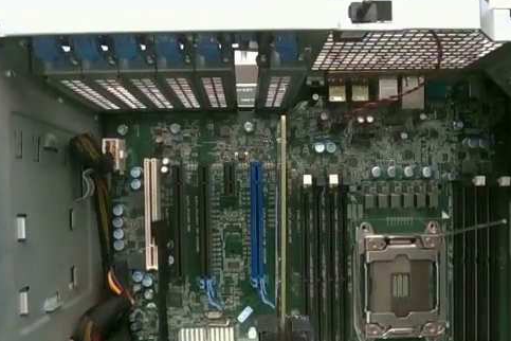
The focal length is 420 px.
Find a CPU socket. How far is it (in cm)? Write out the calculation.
Location: (399, 269)
Edge pixels: (398, 235), (401, 338)
Size in pixels = √((401 - 398)² + (338 - 235)²) = 103 px
Real size ≈ 8.3 cm
Depth = focal length · real size / size in pixels = 420 · 8.3 / 103 = 33.8 cm
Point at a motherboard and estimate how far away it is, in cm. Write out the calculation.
Location: (342, 214)
Edge pixels: (113, 236), (505, 236)
Size in pixels = 505 - 113 = 392 px
Real size ≈ 31.6 cm
Depth = focal length · real size / size in pixels = 420 · 31.6 / 392 = 33.9 cm
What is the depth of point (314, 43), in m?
0.242
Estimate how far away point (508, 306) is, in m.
0.340
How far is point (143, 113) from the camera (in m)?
0.332
